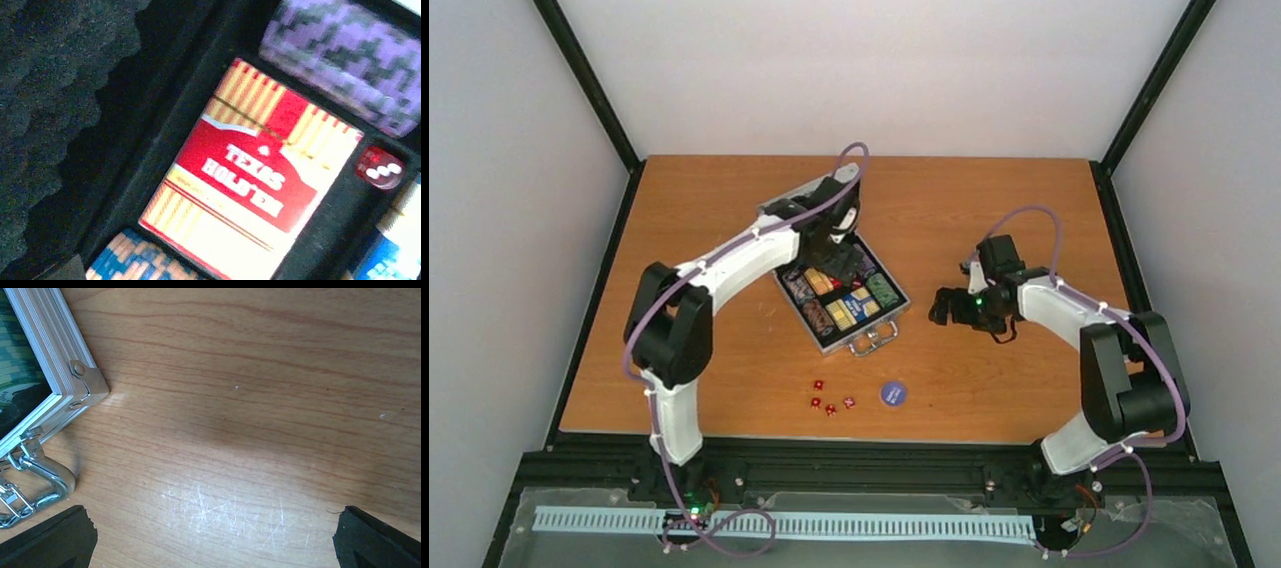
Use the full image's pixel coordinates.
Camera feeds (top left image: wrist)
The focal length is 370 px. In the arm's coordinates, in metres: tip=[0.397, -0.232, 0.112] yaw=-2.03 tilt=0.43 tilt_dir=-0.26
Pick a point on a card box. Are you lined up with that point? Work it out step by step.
Card box: at (253, 176)
Where the gripper would land: (265, 219)
Error right in the image ≈ -0.006 m
Error up in the image ≈ 0.019 m
Image right, in the arm's axes = (cos(yaw), sin(yaw)) = (cos(-2.03), sin(-2.03)) = (-0.443, -0.896)
Image up, in the arm's axes = (-sin(yaw), cos(yaw)) = (0.896, -0.443)
Move = error right × image right + error up × image up = -0.006 × (-0.443, -0.896) + 0.019 × (0.896, -0.443) = (0.020, -0.003) m
Target = tip + move = (0.397, -0.232) + (0.020, -0.003) = (0.417, -0.235) m
Length of the move = √(0.020² + (-0.003)²) = 0.02022 m
Lined up (within 0.02 m)? 0.02022 ≥ 0.02, so no
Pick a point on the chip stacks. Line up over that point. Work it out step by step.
Chip stacks: at (355, 50)
Where the gripper would land: (265, 219)
Error right in the image ≈ 0.036 m
Error up in the image ≈ 0.070 m
Image right, in the arm's axes = (cos(yaw), sin(yaw)) = (cos(-2.03), sin(-2.03)) = (-0.443, -0.896)
Image up, in the arm's axes = (-sin(yaw), cos(yaw)) = (0.896, -0.443)
Move = error right × image right + error up × image up = 0.036 × (-0.443, -0.896) + 0.070 × (0.896, -0.443) = (0.047, -0.063) m
Target = tip + move = (0.397, -0.232) + (0.047, -0.063) = (0.444, -0.295) m
Length of the move = √(0.047² + (-0.063)²) = 0.079 m
Lined up to begin with (within 0.02 m)? 0.079 ≥ 0.02, so no
